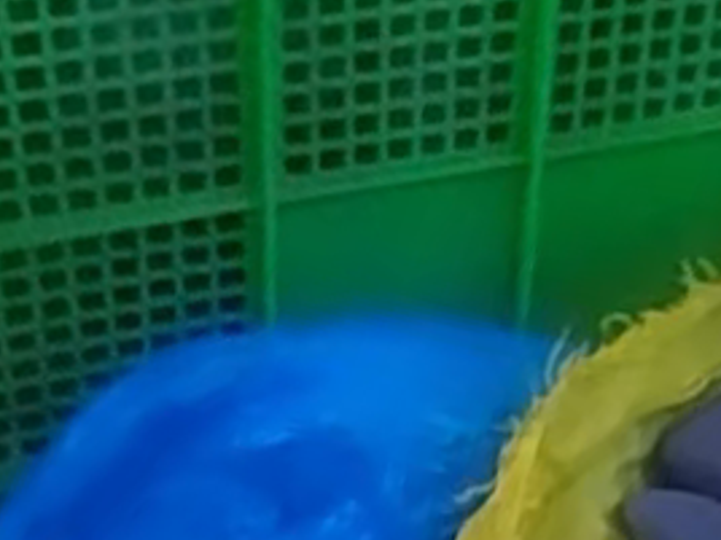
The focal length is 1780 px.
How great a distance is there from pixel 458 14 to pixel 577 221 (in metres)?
0.181

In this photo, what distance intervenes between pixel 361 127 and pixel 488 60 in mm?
72

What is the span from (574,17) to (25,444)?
0.354 meters

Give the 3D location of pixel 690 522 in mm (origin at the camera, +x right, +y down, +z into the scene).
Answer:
(141, 108, 755)

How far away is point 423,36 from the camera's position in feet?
2.843

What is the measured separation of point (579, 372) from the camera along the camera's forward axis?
2.572 ft

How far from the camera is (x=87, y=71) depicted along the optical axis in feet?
2.656

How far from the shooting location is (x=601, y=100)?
3.064 ft

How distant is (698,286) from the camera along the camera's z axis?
0.840 meters

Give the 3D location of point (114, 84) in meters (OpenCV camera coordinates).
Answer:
(-0.111, -0.084, 0.821)

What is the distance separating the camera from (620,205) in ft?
3.255

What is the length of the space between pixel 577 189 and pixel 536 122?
3.12 inches

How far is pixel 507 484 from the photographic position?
75.9 centimetres

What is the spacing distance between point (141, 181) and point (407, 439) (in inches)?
7.02

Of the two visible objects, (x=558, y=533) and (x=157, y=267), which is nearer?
(x=558, y=533)

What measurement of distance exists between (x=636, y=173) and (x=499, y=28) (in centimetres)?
13.8

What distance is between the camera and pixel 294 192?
2.939 ft

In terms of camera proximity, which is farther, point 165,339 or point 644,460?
point 165,339

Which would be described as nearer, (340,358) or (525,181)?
(340,358)

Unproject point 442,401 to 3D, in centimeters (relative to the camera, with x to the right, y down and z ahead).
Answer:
(3.8, 6.1, 82.1)

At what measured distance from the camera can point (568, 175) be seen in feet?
3.153
